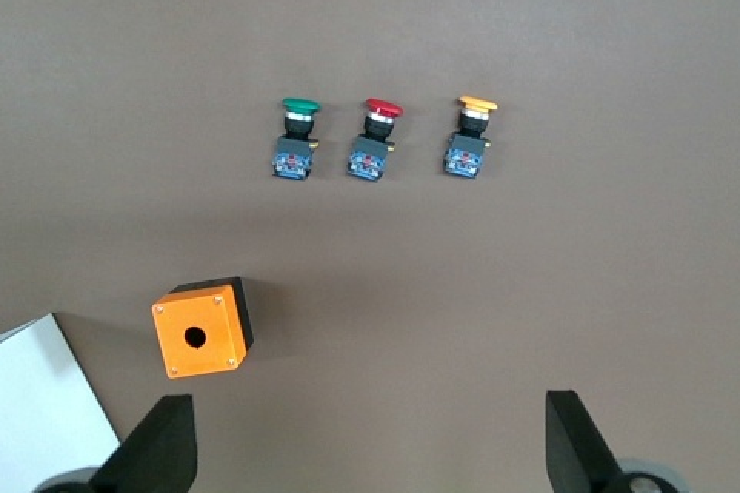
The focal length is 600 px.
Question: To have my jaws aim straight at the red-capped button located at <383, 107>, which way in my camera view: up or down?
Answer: In the picture, up.

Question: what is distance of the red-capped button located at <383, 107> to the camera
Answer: 582 millimetres or so.

